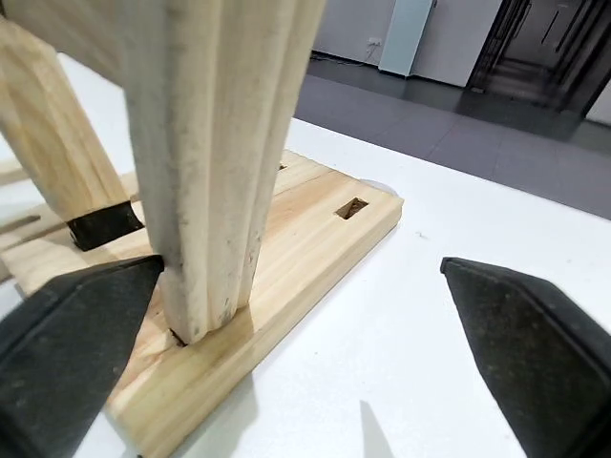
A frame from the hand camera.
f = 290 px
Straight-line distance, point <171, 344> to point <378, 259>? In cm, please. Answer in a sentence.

Point <171, 344> and point <378, 259> are 15.4 centimetres apart.

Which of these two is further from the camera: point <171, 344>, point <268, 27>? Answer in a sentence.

Between point <171, 344> and point <268, 27>, the object deeper in the scene is point <171, 344>.

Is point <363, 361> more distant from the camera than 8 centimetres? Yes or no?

yes

